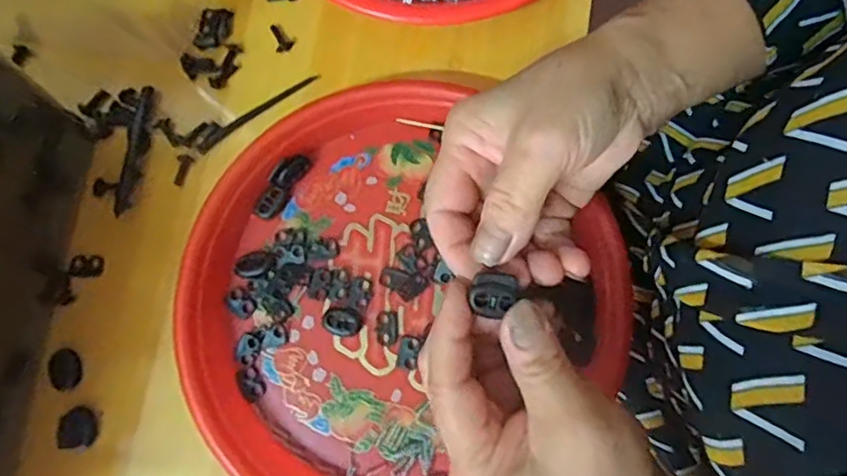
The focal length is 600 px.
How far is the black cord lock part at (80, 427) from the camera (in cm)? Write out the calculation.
Edges: (79, 405), (78, 449)
Real span parallel to the image plane ≈ 2.4 cm
Span in the image = sqrt((79 - 78)^2 + (449 - 405)^2) = 44 px
Depth = focal length * real span / span in the image = 600 * 2.4 / 44 = 32.7 cm
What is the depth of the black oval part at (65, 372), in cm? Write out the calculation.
Edges: (65, 347), (65, 392)
Real span parallel to the image plane ≈ 2.5 cm
Span in the image = 392 - 347 = 45 px
Depth = focal length * real span / span in the image = 600 * 2.5 / 45 = 33.3 cm
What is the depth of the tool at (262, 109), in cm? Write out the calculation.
Edges: (198, 152), (313, 75)
Real span parallel to the image plane ≈ 8.6 cm
Span in the image = sqrt((313 - 198)^2 + (152 - 75)^2) = 138 px
Depth = focal length * real span / span in the image = 600 * 8.6 / 138 = 37.4 cm
